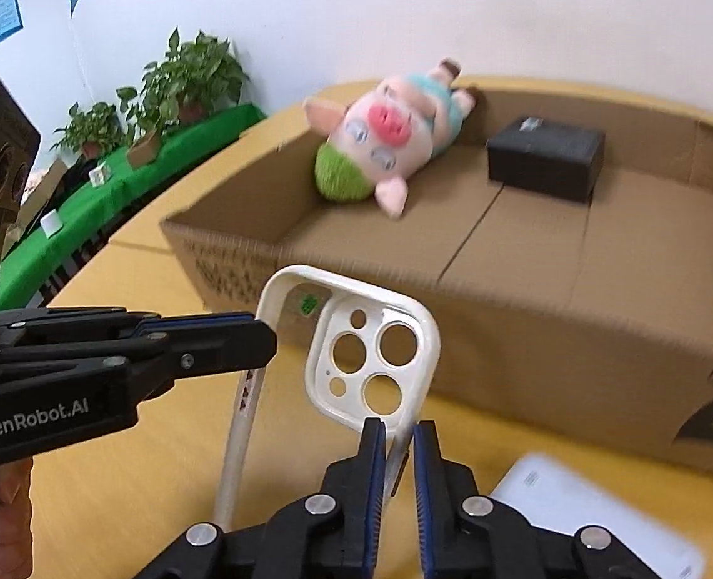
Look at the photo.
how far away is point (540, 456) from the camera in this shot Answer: 5.4 inches
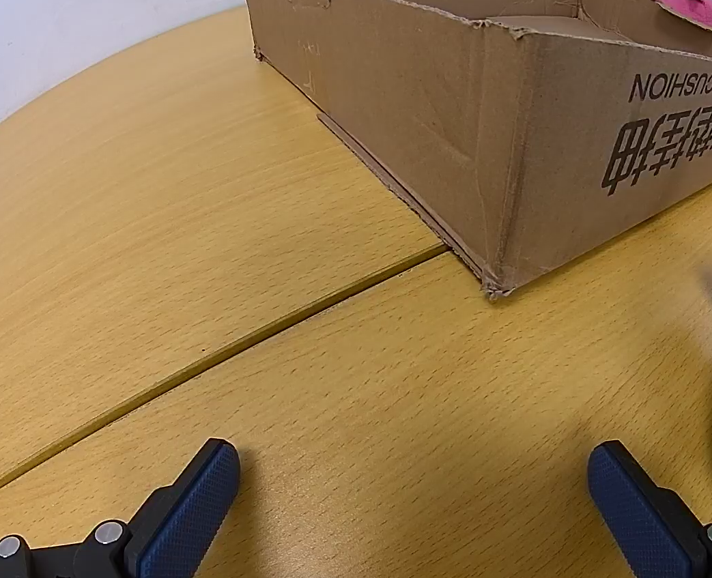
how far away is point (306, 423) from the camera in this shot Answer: 4.5 inches
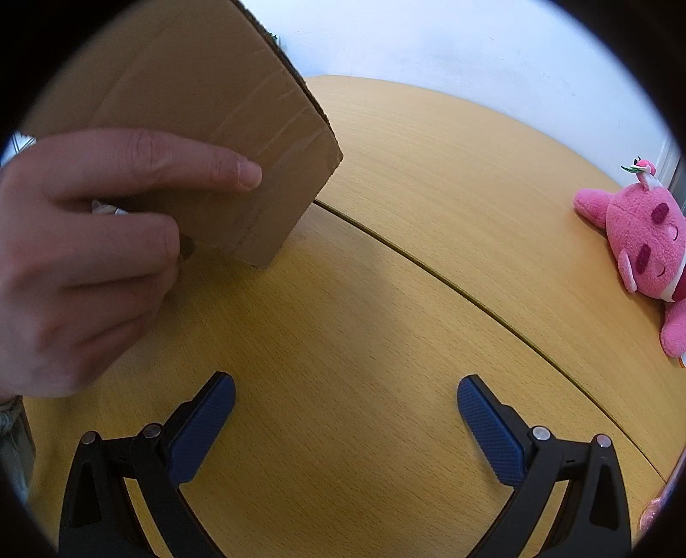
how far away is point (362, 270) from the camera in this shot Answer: 7.0 inches
